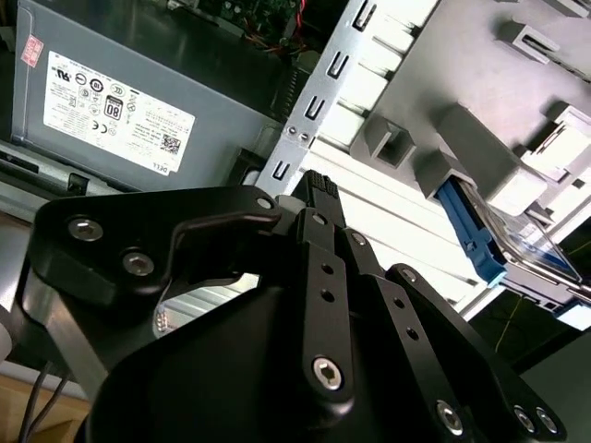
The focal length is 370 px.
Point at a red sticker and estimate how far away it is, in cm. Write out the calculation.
Position in the image: (32, 48)
Endpoints: (26, 63), (37, 38)
Apparent size = sqrt((37 - 26)**2 + (63 - 38)**2) = 27 px
Physical size ~ 1.4 cm
Depth = focal length * physical size / apparent size = 370 * 1.4 / 27 = 19.2 cm
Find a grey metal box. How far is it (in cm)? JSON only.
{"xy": [231, 84], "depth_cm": 20.6}
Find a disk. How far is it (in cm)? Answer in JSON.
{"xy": [473, 228], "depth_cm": 27.6}
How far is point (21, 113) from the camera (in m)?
0.200
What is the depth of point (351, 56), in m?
0.161
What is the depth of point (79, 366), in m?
0.067
